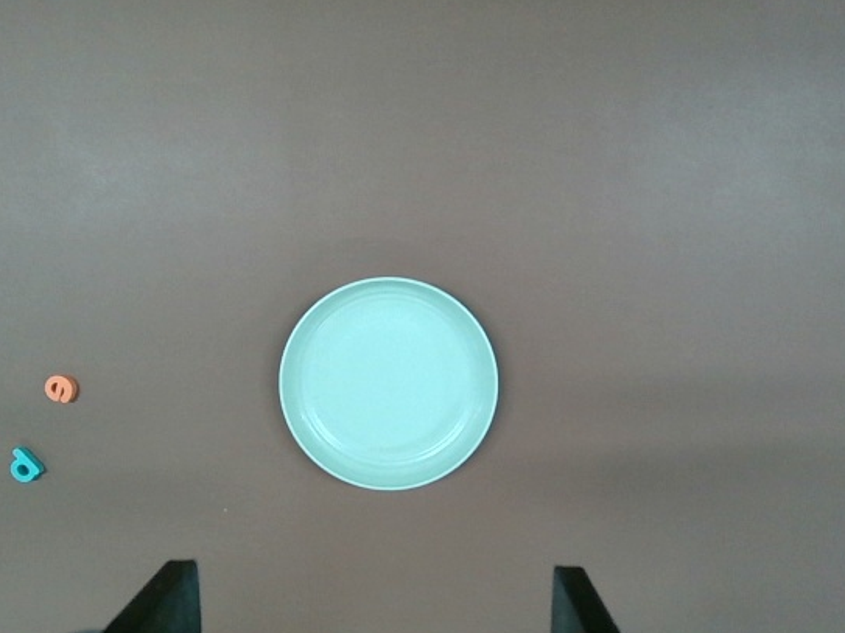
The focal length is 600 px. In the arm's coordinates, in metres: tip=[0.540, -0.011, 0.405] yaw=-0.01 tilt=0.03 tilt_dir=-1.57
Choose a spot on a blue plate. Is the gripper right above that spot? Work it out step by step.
Blue plate: at (388, 372)
Spot straight below the gripper: (405, 359)
Error right in the picture ≈ -0.016 m
Error up in the picture ≈ -0.012 m
Picture right, in the arm's axes = (cos(yaw), sin(yaw)) = (cos(-0.01), sin(-0.01)) = (1.000, -0.010)
Picture up, in the arm's axes = (-sin(yaw), cos(yaw)) = (0.010, 1.000)
Move = error right · picture right + error up · picture up = -0.016 · (1.000, -0.010) + (-0.012) · (0.010, 1.000) = (-0.016, -0.012) m
Goal = tip + move = (0.540, -0.011) + (-0.016, -0.012) = (0.524, -0.023) m
Length of the move = √((-0.016)² + (-0.012)²) = 0.02000 m
Lined up (within 0.02 m)? 0.02000 ≥ 0.02, so no
